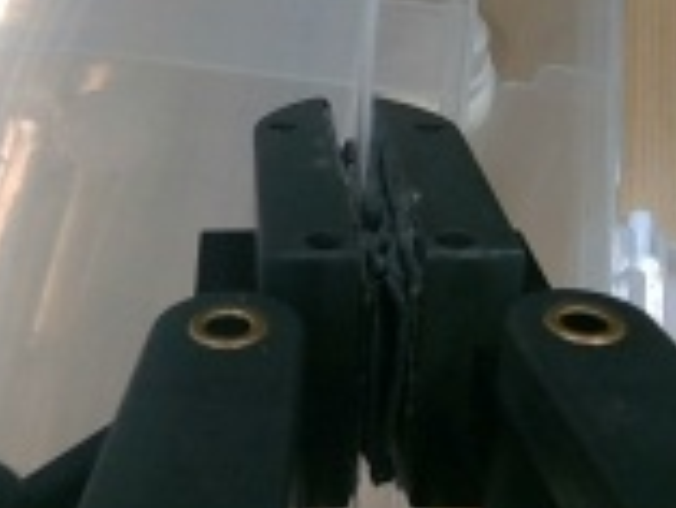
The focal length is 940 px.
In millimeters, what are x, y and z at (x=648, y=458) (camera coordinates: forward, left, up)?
(64, -20, -13)

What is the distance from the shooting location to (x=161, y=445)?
6.4 cm

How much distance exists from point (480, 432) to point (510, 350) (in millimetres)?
13

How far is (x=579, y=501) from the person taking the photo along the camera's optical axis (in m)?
0.066

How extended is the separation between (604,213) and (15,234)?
13.7 centimetres

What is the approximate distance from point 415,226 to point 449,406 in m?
0.017

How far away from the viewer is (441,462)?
0.088 metres

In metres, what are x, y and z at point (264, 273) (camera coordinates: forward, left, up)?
(0.084, 0.007, -0.002)

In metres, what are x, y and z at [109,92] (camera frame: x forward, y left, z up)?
(0.229, 0.057, 0.040)

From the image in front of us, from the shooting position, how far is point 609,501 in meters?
0.062

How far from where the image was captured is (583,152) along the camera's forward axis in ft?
0.643

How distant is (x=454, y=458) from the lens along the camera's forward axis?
0.088m

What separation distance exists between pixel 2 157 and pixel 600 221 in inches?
5.60

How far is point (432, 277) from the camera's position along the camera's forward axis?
82 mm

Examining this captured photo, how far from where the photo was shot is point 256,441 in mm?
65

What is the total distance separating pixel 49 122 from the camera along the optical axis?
229mm

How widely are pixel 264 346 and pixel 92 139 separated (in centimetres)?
16.6
